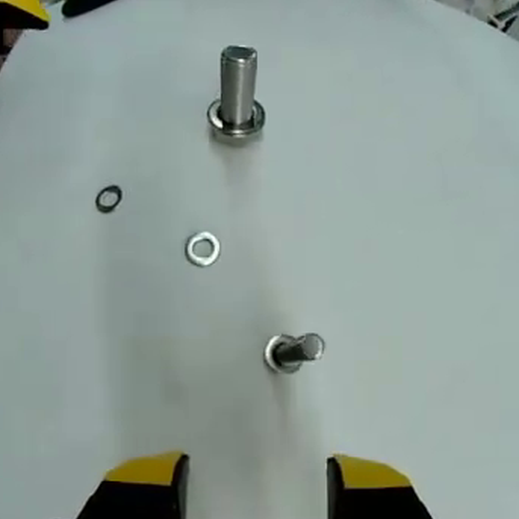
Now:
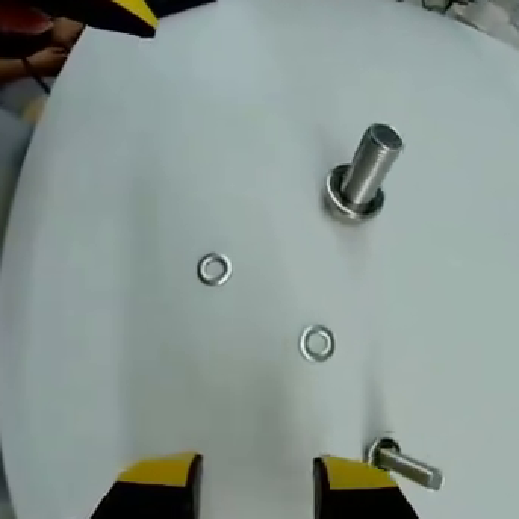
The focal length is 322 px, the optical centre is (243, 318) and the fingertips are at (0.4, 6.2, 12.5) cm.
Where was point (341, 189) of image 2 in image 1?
[221, 115]
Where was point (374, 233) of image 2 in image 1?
[262, 155]
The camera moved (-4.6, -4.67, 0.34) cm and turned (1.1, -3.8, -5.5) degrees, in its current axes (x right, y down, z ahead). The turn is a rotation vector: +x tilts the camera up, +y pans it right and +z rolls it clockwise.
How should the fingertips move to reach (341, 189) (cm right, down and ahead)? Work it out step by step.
Match in image 1: (221, 115)
Lens distortion: too large to triangulate
Estimated depth ≈ 16.8 cm
Right of the camera ≈ 5.6 cm
Down from the camera ≈ -7.4 cm
Offset = (right, down, depth) - fingertips = (5.6, -7.4, 16.8) - (0.4, 6.2, 12.5) = (5.2, -13.6, 4.3) cm
Between the fingers? no
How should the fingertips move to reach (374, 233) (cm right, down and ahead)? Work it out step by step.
Match in image 1: (262, 155)
Lens distortion: too large to triangulate
Estimated depth ≈ 18.1 cm
Right of the camera ≈ 8.0 cm
Down from the camera ≈ -5.2 cm
Offset = (right, down, depth) - fingertips = (8.0, -5.2, 18.1) - (0.4, 6.2, 12.5) = (7.6, -11.4, 5.6) cm
Between the fingers? no
